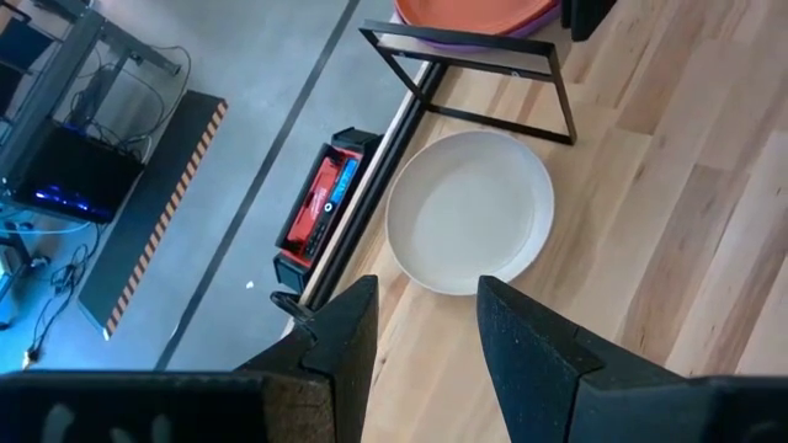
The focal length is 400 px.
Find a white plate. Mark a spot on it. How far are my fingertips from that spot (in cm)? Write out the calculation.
Where the fingertips would meet: at (433, 294), depth ≈ 11.0 cm
White plate: at (472, 201), depth ≈ 48.7 cm
Ahead = object depth − fingertip depth = 48.7 − 11.0 = 37.7 cm
Right of the fingertips ≈ 8.2 cm
Down from the fingertips ≈ -4.8 cm
Total distance = √(ahead² + right² + down²) = √(37.7² + 8.2² + (-4.8)²) = 38.9 cm
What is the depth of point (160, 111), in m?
2.685
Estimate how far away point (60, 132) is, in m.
2.216
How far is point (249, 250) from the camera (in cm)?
192.1
